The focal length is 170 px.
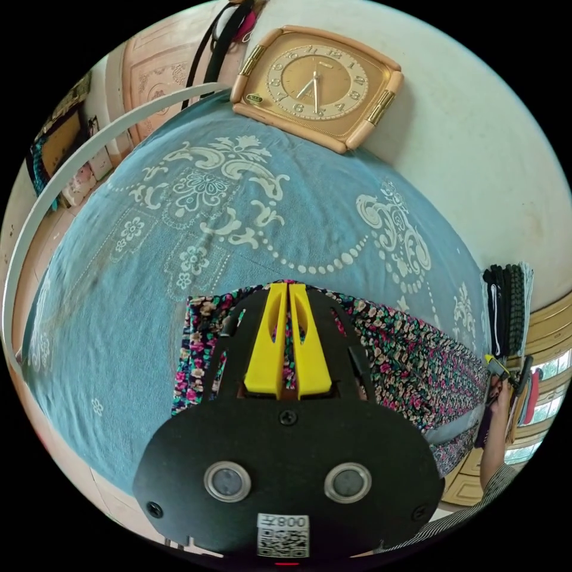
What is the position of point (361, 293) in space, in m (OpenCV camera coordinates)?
(0.142, 0.006, 0.309)

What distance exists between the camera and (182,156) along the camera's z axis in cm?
27.4

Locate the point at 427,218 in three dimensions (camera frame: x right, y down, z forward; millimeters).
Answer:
(588, -305, 525)

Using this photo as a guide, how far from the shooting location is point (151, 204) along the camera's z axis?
0.748 ft

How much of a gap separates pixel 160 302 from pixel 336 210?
1.282ft

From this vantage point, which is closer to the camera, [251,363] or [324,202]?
[251,363]

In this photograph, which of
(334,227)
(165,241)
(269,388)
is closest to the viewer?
(269,388)

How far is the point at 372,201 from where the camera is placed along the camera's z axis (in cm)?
41.5

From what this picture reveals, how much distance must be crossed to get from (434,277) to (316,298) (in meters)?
0.551

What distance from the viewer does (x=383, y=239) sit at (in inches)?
14.87

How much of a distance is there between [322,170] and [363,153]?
35.6 centimetres

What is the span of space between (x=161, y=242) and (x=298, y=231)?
24.4 cm

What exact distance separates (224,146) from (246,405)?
0.511 metres

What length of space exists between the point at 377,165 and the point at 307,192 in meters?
0.470

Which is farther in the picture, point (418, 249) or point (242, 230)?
point (418, 249)

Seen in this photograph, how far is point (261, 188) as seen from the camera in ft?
1.007

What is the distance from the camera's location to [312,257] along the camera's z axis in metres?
0.295

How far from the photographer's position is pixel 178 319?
20.4 cm

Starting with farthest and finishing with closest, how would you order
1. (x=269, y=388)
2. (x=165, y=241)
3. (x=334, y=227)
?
(x=334, y=227), (x=165, y=241), (x=269, y=388)

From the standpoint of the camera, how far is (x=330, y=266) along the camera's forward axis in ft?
0.993

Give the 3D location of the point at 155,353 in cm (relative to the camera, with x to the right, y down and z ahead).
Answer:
(-18.7, 8.8, 18.0)

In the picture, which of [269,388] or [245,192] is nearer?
[269,388]

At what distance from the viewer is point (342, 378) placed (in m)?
0.064
